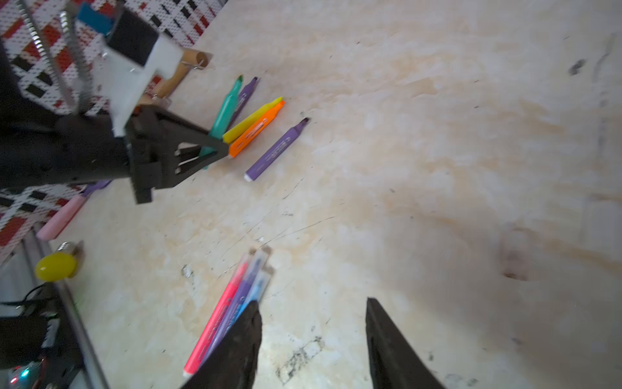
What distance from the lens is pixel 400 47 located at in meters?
0.324

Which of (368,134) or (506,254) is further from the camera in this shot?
(368,134)

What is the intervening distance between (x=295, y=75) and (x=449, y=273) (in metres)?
0.355

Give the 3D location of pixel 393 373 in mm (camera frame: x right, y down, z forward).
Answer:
(24, 50, 64)

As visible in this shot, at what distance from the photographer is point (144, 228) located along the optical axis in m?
0.369

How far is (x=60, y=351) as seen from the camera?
314 mm

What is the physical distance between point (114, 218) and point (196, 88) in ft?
0.975

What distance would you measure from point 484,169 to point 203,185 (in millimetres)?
382

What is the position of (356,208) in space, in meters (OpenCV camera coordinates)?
(0.051, 0.018, 0.255)

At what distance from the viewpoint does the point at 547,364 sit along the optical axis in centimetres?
15.9

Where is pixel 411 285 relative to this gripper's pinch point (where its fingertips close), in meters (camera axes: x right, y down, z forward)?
(0.093, 0.033, 0.112)

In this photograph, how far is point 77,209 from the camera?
0.462 metres

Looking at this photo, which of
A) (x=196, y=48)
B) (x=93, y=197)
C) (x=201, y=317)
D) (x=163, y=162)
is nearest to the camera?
(x=163, y=162)

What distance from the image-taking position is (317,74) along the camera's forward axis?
366 millimetres

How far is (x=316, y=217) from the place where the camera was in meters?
0.268

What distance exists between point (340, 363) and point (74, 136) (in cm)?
29.8

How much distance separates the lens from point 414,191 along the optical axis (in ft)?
0.783

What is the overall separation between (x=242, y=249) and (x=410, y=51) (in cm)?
35.0

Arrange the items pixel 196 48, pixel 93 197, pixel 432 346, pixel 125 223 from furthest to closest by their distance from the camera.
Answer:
pixel 196 48
pixel 93 197
pixel 125 223
pixel 432 346

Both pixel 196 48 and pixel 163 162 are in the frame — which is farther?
pixel 196 48

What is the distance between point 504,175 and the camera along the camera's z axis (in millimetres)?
214

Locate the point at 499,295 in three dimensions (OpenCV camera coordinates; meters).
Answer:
(0.156, 0.082, 0.182)

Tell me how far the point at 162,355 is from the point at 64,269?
277 mm

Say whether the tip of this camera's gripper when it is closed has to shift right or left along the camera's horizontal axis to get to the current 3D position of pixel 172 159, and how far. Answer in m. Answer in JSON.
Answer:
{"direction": "left", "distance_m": 0.148}

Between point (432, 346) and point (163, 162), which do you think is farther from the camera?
point (163, 162)

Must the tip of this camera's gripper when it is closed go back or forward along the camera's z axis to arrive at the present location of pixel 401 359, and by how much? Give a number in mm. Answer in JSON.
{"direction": "back", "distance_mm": 32}

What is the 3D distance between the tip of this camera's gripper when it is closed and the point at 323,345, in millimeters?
149
